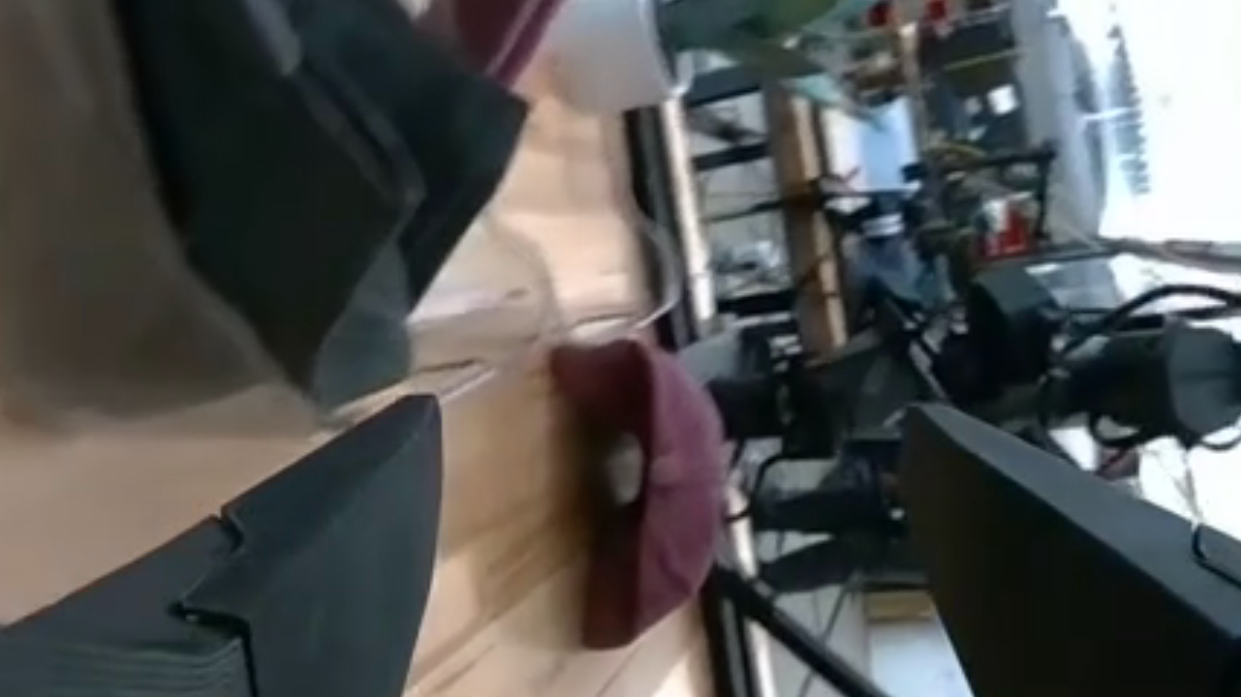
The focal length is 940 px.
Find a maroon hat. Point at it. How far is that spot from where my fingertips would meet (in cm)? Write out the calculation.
Where the fingertips would meet: pixel (698, 450), depth ≈ 11.0 cm
Maroon hat: pixel (635, 393), depth ≈ 58.0 cm
Forward = object depth - fingertip depth = 58.0 - 11.0 = 47.0 cm
Right of the fingertips ≈ 0.4 cm
Down from the fingertips ≈ 4.7 cm
Total distance = sqrt(forward^2 + right^2 + down^2) = sqrt(47.0^2 + 0.4^2 + 4.7^2) = 47.2 cm
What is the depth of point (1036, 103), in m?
4.700
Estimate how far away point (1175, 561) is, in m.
0.068
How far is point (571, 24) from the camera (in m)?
0.707
